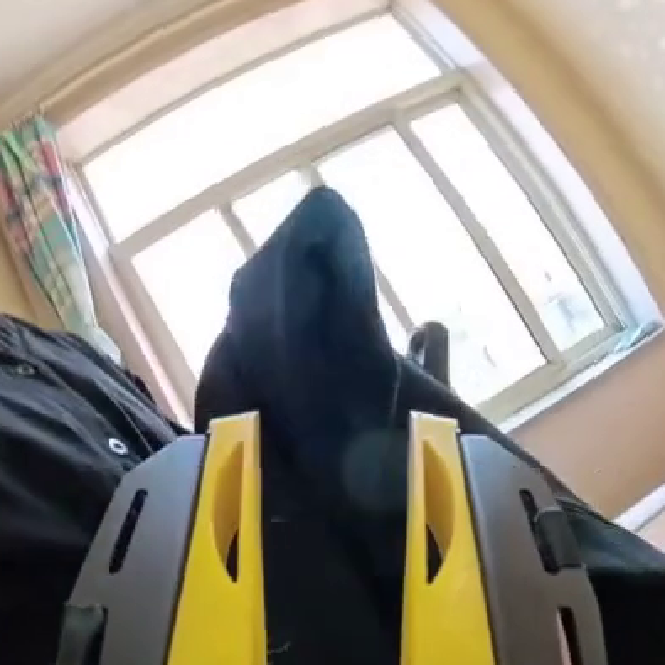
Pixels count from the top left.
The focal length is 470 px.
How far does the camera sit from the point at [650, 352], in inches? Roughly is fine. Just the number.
63
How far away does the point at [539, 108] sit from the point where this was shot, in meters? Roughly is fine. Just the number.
1.77
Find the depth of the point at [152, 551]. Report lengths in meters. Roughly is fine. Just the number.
0.07
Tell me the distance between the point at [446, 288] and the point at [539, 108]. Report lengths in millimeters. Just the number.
861
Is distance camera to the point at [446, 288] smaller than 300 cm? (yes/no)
Yes
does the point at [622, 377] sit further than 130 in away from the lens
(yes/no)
No
